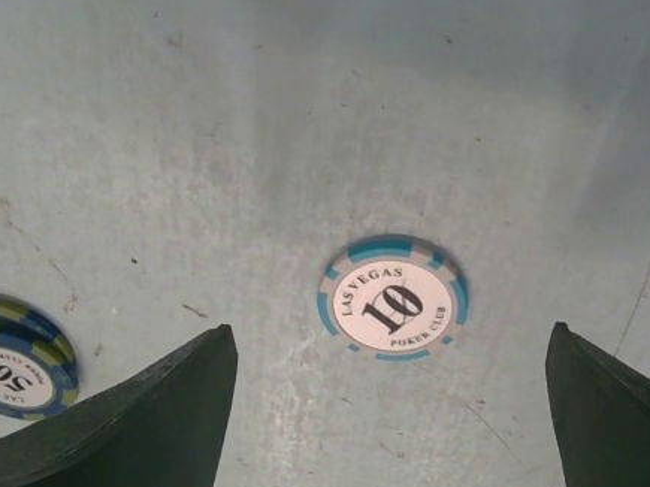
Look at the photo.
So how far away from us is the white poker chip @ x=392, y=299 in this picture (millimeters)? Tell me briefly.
The white poker chip @ x=392, y=299 lies at roughly 174 millimeters from the camera.
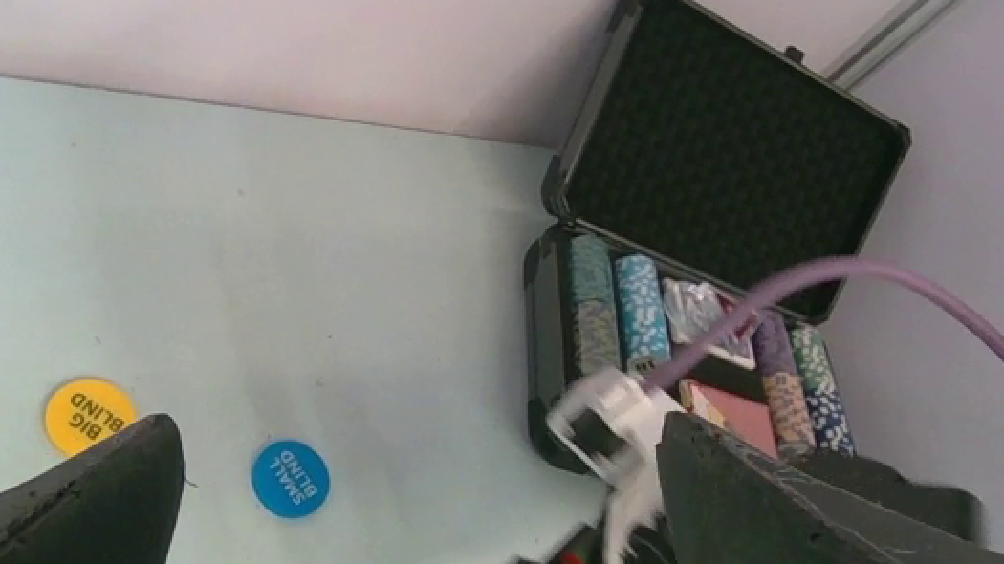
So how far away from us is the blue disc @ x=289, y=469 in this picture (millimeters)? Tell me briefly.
The blue disc @ x=289, y=469 lies at roughly 519 millimeters from the camera.
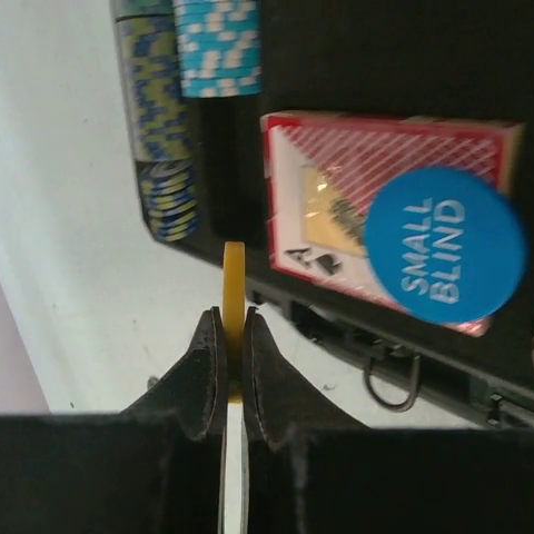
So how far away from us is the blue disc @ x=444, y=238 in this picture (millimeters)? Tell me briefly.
The blue disc @ x=444, y=238 lies at roughly 142 millimeters from the camera.
